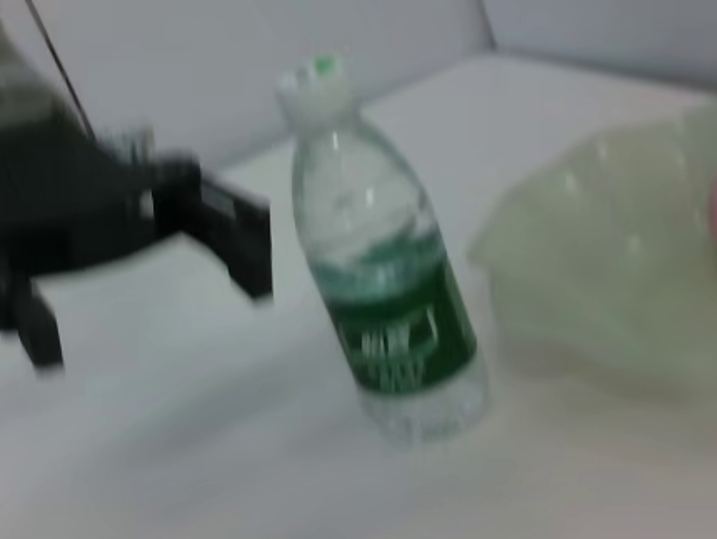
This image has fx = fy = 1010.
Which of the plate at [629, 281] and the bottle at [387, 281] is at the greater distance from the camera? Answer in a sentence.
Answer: The plate is the more distant one.
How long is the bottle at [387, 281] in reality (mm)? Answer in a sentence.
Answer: I'd guess 177 millimetres.
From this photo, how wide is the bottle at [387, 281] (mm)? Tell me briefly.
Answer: Maybe 58 millimetres.
